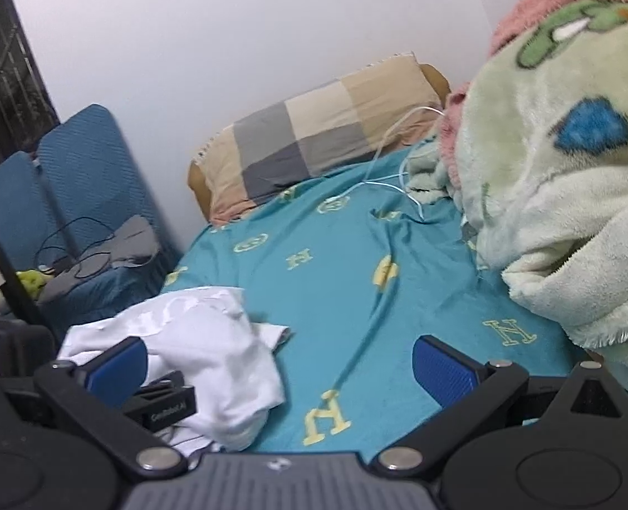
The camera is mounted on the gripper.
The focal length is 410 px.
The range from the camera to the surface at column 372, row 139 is 1034 millimeters.
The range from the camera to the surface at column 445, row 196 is 720 millimeters.
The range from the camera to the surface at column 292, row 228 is 815 millimeters.
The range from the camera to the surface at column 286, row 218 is 886 millimeters.
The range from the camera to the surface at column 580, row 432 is 58 millimeters.
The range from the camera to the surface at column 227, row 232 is 950 millimeters.
